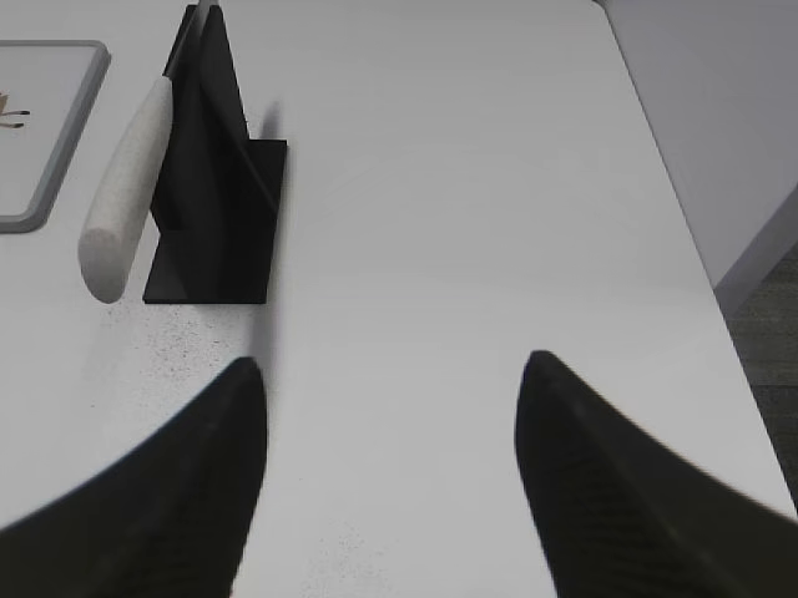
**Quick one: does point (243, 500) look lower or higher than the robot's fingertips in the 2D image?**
lower

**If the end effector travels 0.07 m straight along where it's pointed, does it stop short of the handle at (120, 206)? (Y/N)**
Y

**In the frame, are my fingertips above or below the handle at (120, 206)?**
below

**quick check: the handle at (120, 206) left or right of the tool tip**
left

